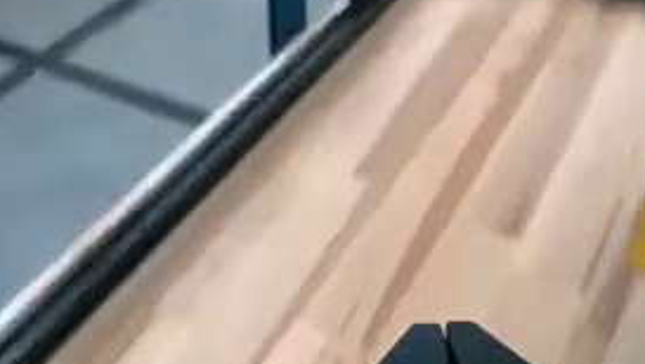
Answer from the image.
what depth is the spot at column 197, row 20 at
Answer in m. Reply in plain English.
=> Approximately 2.364 m.
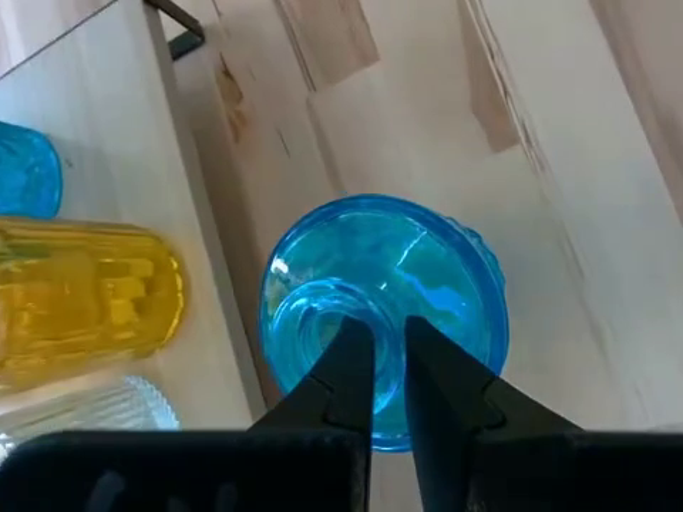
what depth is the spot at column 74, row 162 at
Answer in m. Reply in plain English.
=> Approximately 0.230 m.
